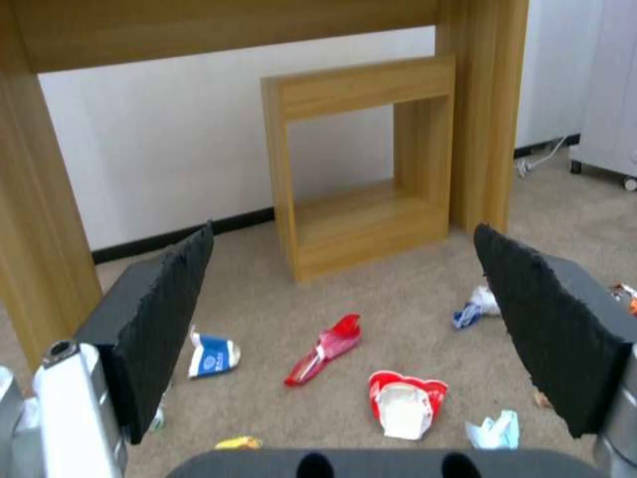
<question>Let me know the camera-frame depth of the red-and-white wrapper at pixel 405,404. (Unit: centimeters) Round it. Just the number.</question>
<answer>60</answer>
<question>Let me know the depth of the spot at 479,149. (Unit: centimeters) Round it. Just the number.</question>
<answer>107</answer>
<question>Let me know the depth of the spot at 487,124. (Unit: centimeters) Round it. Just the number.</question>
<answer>102</answer>
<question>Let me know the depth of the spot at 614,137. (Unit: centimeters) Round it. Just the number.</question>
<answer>135</answer>
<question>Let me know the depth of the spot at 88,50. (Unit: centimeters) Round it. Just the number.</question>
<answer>90</answer>
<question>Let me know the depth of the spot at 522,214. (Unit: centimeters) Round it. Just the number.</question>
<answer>126</answer>
